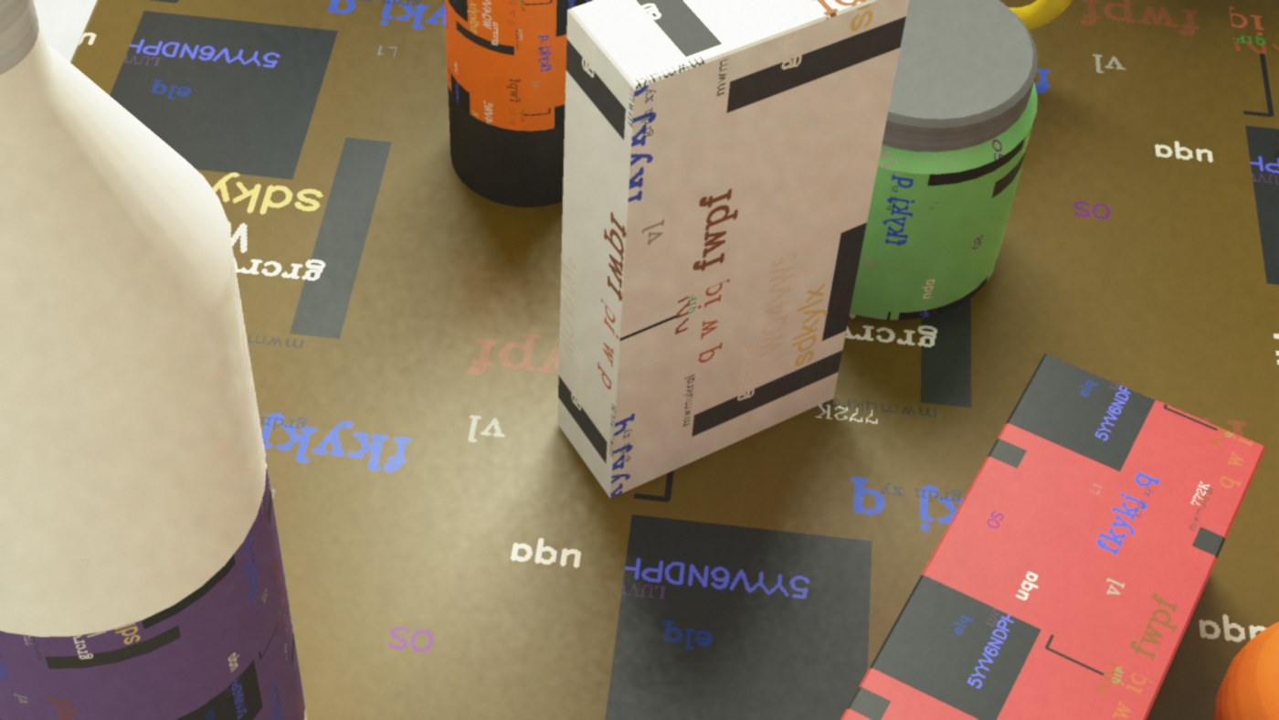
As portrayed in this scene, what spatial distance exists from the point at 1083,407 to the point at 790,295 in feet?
0.326

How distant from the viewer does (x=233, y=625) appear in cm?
48.7

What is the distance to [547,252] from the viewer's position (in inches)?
29.54

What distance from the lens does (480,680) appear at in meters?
0.630

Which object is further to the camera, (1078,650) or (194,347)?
(1078,650)

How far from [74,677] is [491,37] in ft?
1.022

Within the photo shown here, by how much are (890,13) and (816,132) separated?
43 millimetres

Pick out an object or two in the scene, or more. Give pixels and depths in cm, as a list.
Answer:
- box [712,217]: 59.5 cm

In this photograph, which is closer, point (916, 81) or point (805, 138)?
point (805, 138)

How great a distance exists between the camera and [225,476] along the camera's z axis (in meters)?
0.451

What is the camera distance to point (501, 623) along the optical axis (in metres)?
0.644

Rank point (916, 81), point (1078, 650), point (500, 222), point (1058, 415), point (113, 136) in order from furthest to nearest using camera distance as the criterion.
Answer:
point (500, 222), point (916, 81), point (1058, 415), point (1078, 650), point (113, 136)

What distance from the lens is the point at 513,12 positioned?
2.270 feet

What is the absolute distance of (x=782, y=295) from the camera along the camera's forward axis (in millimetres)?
645

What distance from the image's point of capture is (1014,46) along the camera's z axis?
68.6 centimetres

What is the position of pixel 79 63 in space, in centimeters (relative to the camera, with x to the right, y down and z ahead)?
(-22.5, -11.9, 80.5)

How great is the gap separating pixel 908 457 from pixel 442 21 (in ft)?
0.927

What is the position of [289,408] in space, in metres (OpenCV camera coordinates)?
(-0.122, 0.017, 0.697)
